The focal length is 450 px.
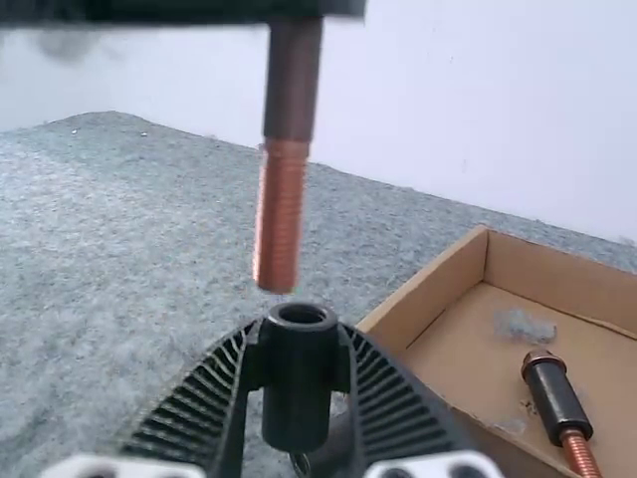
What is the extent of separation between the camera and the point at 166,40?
0.550 metres

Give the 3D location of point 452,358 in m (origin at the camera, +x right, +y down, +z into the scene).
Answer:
(0.066, 0.063, 0.239)

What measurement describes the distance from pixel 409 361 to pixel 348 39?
1.062 ft

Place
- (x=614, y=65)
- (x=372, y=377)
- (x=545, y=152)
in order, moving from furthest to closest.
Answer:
(x=545, y=152) → (x=614, y=65) → (x=372, y=377)

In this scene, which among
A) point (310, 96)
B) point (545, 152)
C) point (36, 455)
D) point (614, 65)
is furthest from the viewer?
point (545, 152)

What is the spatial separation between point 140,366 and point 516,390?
0.187 metres

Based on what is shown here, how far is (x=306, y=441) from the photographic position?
0.382 ft

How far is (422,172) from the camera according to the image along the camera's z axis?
0.445m

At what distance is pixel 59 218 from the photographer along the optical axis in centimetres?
35.9

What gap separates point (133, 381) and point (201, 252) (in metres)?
0.125

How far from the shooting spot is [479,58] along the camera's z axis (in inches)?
14.96

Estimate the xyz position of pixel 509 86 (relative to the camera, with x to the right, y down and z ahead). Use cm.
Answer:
(15.1, -12.8, 37.6)

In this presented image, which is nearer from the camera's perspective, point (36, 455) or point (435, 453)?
point (435, 453)

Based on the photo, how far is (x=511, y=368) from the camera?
23.6 cm

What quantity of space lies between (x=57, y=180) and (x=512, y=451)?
442 mm

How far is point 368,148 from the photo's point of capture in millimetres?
465

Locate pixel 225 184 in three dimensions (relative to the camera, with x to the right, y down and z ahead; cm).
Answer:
(-10.2, -5.4, 44.1)

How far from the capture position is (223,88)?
534mm

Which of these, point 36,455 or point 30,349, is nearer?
point 36,455

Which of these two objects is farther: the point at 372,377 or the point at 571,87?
the point at 571,87

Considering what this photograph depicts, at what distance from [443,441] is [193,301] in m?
0.221

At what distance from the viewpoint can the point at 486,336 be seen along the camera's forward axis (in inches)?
10.12

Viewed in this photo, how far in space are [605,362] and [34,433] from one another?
279 millimetres
